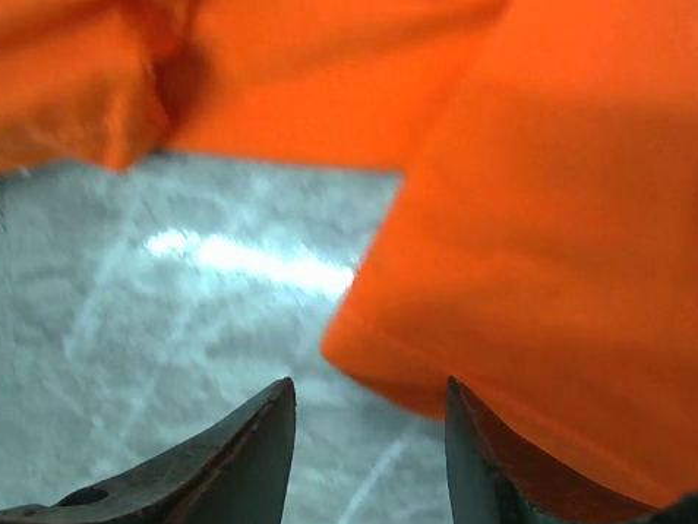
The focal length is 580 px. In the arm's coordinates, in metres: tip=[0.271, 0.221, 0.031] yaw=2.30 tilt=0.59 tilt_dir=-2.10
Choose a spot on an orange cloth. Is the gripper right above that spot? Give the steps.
Orange cloth: pixel (605, 248)
Going straight down, the gripper lands at: (379, 376)
Gap right in the picture ≈ 0.055 m
Gap up in the picture ≈ 0.041 m
Picture right, in the arm's axes = (cos(yaw), sin(yaw)) = (cos(2.30), sin(2.30)) = (-0.666, 0.746)
Picture up, in the arm's axes = (-sin(yaw), cos(yaw)) = (-0.746, -0.666)
Move = gap right × picture right + gap up × picture up = 0.055 × (-0.666, 0.746) + 0.041 × (-0.746, -0.666) = (-0.067, 0.014) m
New position = tip + move = (0.271, 0.221) + (-0.067, 0.014) = (0.204, 0.235) m
Distance to move = √((-0.067)² + 0.014²) = 0.068 m
Lined up (within 0.02 m)? 0.068 ≥ 0.02, so no
